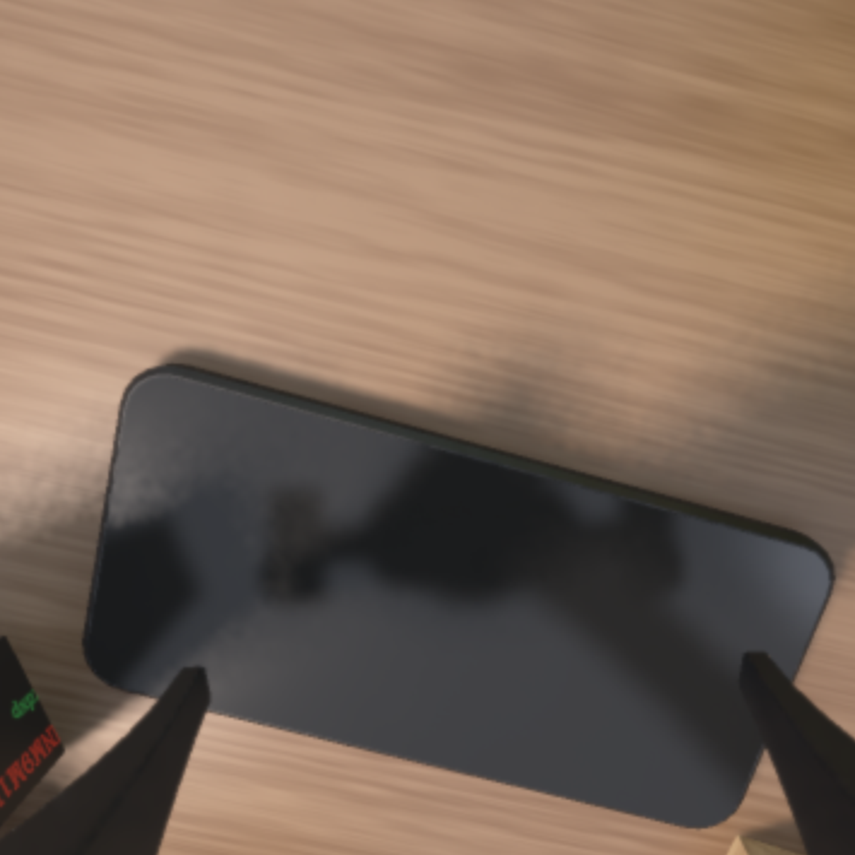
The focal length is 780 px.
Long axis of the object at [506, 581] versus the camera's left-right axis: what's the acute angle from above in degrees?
15
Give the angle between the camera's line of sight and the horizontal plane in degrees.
80
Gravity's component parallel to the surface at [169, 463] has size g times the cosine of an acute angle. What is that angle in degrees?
90
